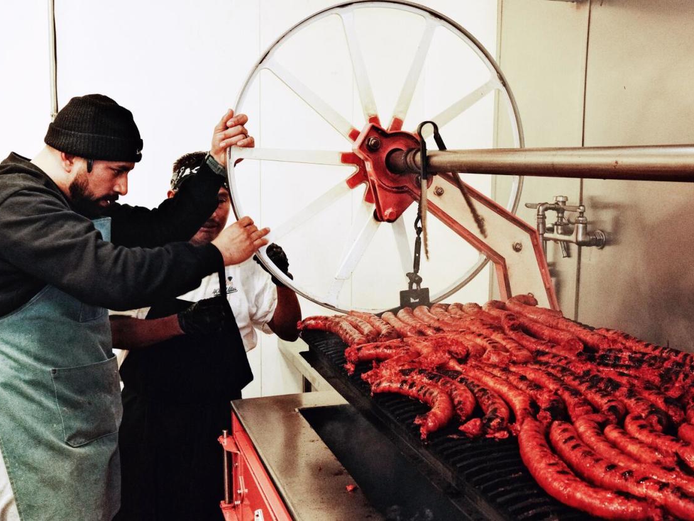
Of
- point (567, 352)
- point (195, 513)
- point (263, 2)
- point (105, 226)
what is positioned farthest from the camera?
point (263, 2)

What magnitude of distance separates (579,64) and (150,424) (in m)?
2.70

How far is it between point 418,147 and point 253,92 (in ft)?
6.64

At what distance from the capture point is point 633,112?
9.67ft

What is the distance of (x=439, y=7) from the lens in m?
4.08

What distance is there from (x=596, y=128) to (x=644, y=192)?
0.46m

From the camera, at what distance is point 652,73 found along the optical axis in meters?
2.83

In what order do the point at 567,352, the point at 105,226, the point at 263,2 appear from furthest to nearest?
the point at 263,2 > the point at 105,226 > the point at 567,352

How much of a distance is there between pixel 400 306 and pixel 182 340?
929 millimetres

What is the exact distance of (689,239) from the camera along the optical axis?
270cm

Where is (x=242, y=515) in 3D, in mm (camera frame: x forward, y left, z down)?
(2293, 379, 920)

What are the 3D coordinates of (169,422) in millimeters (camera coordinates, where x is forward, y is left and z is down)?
(2680, 753, 686)

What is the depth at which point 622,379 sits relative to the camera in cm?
161

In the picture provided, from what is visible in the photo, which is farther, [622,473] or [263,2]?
[263,2]

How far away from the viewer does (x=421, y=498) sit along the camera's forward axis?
181 cm

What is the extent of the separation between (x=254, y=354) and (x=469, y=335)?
228 cm

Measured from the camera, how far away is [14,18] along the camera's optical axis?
353 centimetres

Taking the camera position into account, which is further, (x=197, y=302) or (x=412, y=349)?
(x=197, y=302)

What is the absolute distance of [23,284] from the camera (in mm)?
1924

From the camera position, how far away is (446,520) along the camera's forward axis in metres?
1.69

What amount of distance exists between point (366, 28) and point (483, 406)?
3113mm

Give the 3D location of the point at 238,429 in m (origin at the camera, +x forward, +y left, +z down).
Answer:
(2.34, 0.40, 0.62)

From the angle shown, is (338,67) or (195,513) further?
(338,67)
